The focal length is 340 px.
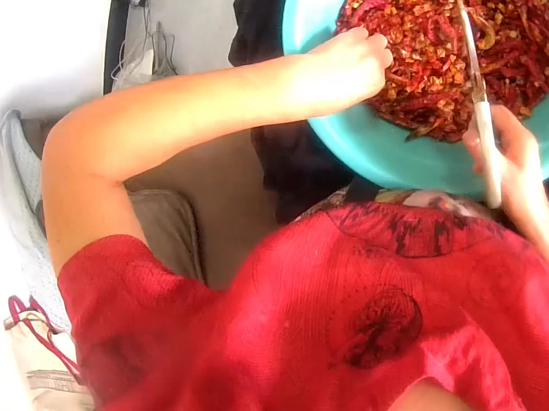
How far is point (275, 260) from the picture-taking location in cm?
26.5

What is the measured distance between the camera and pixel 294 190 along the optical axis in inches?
18.99

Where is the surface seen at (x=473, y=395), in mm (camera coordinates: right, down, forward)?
(115, 129, 168)

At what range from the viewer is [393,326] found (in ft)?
0.759

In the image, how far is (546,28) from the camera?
26.6cm

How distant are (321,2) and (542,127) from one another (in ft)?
1.009

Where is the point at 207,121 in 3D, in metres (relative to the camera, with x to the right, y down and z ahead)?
(-0.057, -0.066, 0.271)

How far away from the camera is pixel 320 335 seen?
0.771 feet

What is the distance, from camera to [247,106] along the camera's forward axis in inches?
11.09

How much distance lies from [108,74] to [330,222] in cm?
102.1

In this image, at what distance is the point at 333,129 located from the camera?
37.4 centimetres

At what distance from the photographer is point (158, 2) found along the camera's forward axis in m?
0.972

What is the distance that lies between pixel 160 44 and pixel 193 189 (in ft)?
1.972

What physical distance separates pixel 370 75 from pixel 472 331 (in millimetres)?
253

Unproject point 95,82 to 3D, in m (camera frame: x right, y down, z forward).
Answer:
(-0.680, -0.399, 1.056)

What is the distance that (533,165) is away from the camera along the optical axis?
0.836ft
